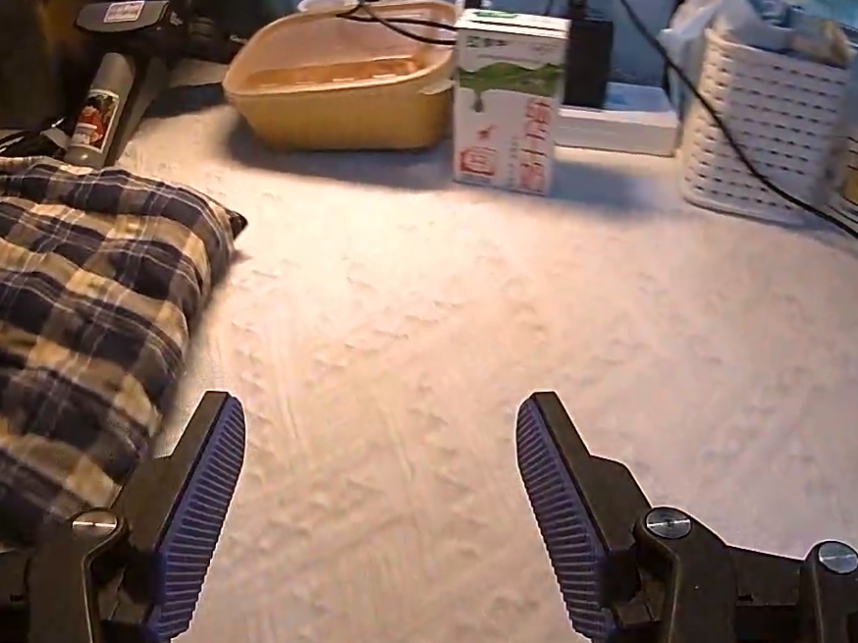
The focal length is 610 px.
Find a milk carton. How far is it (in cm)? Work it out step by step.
Position in the image: (509, 102)
Opposite edges: (454, 92), (560, 104)
Apparent size = √((560 - 454)² + (104 - 92)²) = 107 px
Physical size ≈ 6.4 cm
Distance from the camera = focal length × physical size / apparent size = 610 × 6.4 / 107 = 36.5 cm
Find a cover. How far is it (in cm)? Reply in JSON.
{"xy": [485, 465], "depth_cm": 23.0}
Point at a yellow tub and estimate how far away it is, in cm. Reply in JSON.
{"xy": [343, 87], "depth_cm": 36.2}
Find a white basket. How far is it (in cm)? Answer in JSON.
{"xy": [765, 107], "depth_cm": 29.8}
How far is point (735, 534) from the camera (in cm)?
18.9
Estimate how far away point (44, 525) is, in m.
0.171
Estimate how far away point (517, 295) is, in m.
0.303
